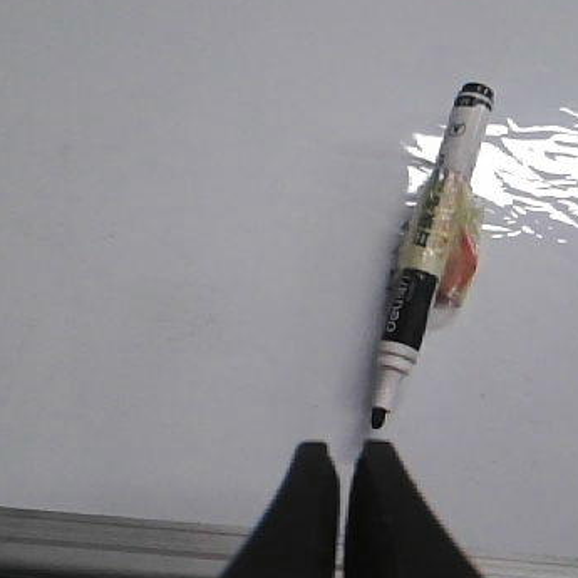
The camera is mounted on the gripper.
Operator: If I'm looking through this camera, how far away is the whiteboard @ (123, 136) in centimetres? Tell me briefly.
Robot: Roughly 33.4 centimeters from the viewpoint.
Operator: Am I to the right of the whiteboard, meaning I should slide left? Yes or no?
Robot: Yes
